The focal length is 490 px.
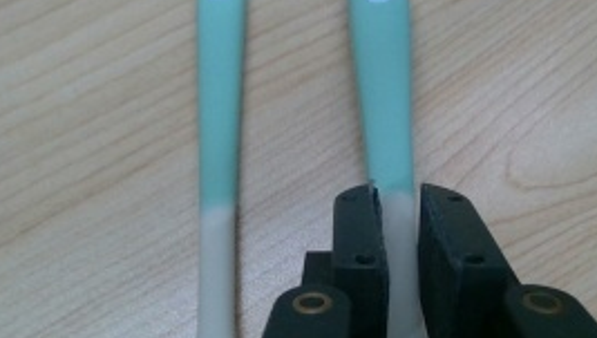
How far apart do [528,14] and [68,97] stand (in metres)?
0.139

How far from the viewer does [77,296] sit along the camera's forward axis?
0.125 meters

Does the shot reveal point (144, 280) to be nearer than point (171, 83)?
Yes

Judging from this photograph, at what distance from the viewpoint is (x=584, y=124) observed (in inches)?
5.14

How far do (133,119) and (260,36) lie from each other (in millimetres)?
44

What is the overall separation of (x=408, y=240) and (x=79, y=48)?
0.377 feet

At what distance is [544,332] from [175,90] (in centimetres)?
11.7

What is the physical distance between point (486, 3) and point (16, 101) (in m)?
0.143

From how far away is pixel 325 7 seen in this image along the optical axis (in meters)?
0.152

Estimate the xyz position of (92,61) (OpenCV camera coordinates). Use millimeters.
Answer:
(-60, -31, 151)

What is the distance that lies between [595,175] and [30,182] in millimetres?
154

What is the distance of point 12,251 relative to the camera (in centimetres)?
13.1

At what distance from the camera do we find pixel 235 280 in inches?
4.83

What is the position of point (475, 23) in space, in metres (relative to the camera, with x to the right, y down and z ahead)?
(0.054, -0.044, 0.146)

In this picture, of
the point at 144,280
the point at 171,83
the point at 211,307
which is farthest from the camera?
the point at 171,83

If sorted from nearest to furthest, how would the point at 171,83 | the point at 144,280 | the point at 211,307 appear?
the point at 211,307 < the point at 144,280 < the point at 171,83

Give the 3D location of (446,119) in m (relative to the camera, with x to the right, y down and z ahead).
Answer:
(0.042, -0.014, 0.135)

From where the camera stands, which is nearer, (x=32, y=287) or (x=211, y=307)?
(x=211, y=307)

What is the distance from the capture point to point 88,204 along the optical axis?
134 mm

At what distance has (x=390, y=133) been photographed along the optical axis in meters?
0.110

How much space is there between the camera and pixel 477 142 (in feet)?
0.430

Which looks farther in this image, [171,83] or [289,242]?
[171,83]

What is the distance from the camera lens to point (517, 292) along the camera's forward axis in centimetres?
6.9
